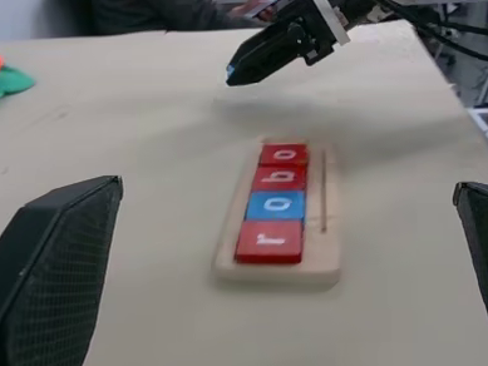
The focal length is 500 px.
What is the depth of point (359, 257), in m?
0.249
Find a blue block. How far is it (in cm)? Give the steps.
Position in the image: (266, 206)
Opposite edges: (247, 206), (304, 206)
Apparent span = 304 − 247 = 57 px
Physical span ≈ 3.1 cm
Distance from the camera = focal length × physical span / apparent span = 500 × 3.1 / 57 = 27.2 cm
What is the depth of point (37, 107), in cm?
49.2
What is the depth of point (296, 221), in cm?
25.5
